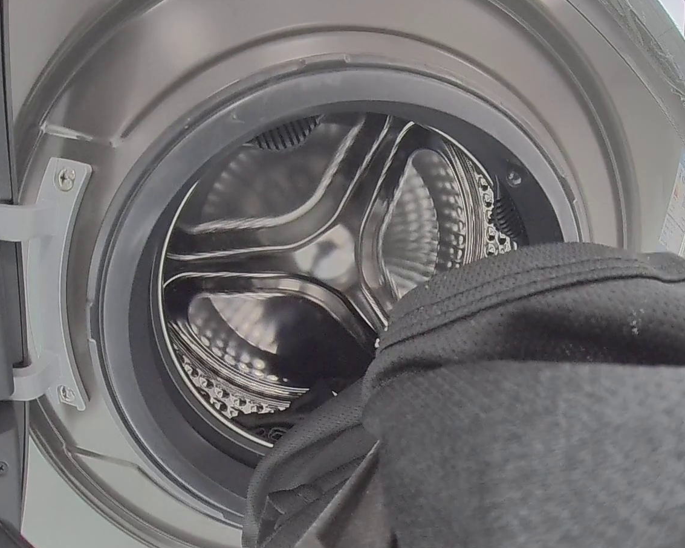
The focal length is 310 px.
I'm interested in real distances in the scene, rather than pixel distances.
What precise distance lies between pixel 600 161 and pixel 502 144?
94mm

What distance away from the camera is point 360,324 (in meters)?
0.487

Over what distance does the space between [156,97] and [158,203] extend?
0.155ft

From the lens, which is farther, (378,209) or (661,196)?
(378,209)

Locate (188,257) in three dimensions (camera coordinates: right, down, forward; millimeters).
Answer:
(-211, -22, 424)

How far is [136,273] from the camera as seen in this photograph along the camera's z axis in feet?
0.472

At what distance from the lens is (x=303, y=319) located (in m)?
0.474

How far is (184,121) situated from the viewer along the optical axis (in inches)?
4.96

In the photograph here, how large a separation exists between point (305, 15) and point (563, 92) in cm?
16.0

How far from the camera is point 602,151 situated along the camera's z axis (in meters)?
0.163

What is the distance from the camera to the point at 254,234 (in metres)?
0.424

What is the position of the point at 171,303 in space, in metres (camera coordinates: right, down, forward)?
(-0.243, 0.040, 0.434)

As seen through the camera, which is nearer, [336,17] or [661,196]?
[336,17]

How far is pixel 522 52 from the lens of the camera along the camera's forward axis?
13.9 cm

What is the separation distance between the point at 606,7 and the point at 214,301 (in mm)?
531

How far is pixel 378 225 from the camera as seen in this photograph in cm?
44.4

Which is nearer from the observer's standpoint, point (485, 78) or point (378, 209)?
point (485, 78)

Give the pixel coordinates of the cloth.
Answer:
(619, 461)
